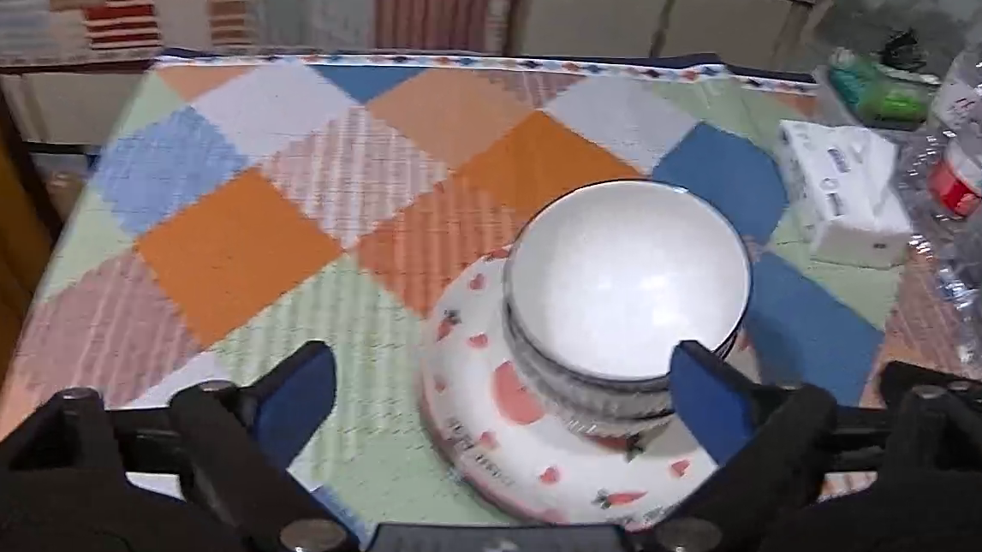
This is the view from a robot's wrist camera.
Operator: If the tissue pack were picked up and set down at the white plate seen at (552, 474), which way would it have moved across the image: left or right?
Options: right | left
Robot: left
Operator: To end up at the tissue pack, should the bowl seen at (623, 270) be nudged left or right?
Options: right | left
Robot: right
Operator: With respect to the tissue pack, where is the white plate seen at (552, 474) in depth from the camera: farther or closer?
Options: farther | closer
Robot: closer
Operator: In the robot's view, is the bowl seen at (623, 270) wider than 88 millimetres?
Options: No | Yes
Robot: Yes
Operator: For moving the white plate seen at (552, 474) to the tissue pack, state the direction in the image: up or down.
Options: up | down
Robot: up
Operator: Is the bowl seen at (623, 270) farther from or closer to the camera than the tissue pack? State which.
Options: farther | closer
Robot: closer
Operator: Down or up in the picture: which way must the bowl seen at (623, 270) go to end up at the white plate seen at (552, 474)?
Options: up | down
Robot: down
